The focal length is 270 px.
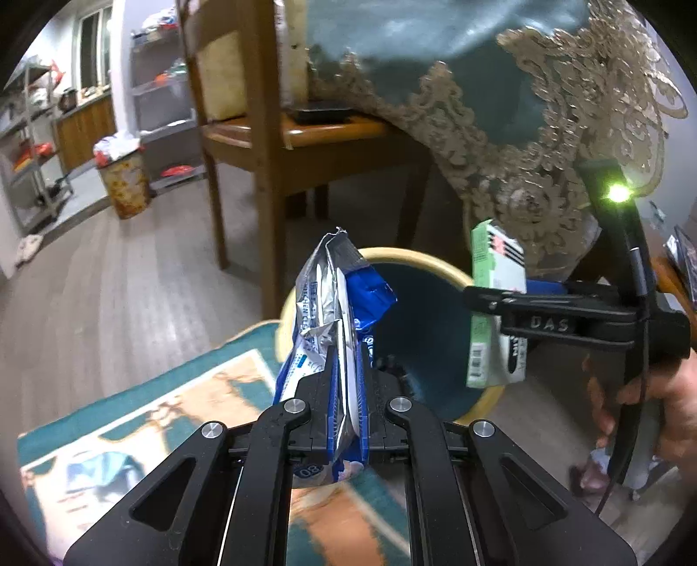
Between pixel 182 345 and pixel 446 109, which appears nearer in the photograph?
pixel 446 109

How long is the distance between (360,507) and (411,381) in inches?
13.05

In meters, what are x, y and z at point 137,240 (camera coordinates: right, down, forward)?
(-0.822, -0.180, 0.783)

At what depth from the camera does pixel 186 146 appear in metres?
1.060

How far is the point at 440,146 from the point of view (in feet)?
1.036

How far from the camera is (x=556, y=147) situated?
0.608 ft

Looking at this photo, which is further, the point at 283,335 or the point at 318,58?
the point at 318,58

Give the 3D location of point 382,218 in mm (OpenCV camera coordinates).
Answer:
(117, -247, 942)

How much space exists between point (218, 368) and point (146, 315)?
506 mm

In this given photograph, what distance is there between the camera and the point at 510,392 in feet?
1.636

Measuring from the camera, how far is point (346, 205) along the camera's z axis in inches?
39.07

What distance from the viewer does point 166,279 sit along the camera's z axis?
2.169 feet

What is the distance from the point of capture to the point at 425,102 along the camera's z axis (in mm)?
271

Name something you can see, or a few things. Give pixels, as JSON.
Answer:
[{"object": "wrapper", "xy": [336, 314]}]

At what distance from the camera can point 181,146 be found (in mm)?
1042

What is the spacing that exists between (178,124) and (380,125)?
1131 millimetres

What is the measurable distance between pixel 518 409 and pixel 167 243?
1.142 m

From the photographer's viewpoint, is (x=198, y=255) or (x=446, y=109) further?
(x=198, y=255)
